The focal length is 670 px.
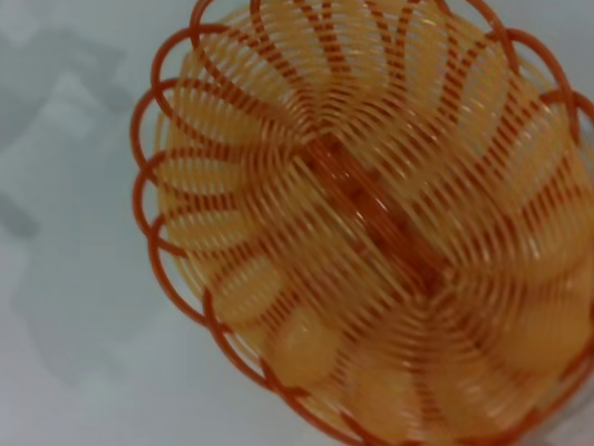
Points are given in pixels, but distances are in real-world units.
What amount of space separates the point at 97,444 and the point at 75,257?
0.279 feet

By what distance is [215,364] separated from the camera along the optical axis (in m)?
0.274

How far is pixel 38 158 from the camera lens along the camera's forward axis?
1.113 ft

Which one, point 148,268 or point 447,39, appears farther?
point 148,268

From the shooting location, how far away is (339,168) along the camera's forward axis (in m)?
0.258

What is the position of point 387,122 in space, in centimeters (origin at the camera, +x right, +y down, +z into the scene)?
(3.5, -3.9, 25.8)

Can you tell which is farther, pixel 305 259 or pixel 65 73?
pixel 65 73

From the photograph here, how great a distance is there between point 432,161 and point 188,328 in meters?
0.121

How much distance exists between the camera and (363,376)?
0.749 ft

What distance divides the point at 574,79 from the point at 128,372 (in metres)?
0.214

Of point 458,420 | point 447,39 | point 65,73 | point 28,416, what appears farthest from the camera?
point 65,73

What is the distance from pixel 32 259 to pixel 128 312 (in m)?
0.061

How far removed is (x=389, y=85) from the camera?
0.261 m

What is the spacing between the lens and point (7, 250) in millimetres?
327

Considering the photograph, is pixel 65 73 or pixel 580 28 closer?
pixel 580 28

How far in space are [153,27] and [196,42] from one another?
0.090 metres

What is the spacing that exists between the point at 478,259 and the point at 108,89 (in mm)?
206

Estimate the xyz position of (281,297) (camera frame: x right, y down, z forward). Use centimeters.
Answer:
(-0.6, 2.7, 24.7)

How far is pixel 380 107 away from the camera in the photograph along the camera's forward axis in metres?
0.258

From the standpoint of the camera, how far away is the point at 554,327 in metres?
0.208

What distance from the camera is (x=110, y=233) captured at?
313mm

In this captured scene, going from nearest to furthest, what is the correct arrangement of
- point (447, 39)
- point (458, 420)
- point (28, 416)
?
point (458, 420), point (447, 39), point (28, 416)

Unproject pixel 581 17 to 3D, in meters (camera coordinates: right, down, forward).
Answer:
(0.114, -0.083, 0.272)
